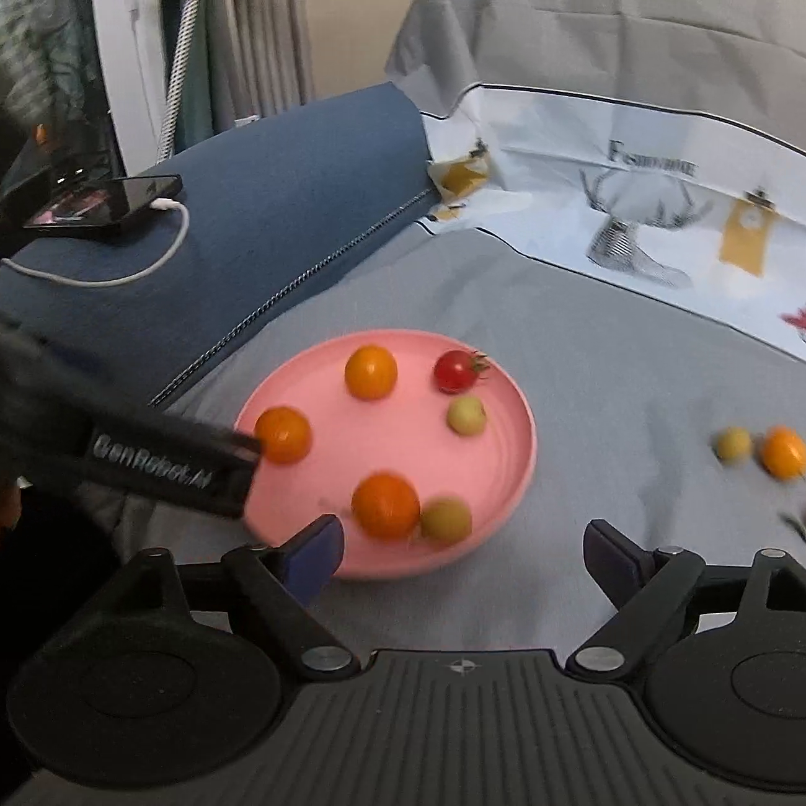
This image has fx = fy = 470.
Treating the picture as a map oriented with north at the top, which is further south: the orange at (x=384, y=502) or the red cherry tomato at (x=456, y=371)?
The orange.
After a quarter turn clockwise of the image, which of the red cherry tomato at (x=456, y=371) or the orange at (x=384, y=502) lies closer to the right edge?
The red cherry tomato.
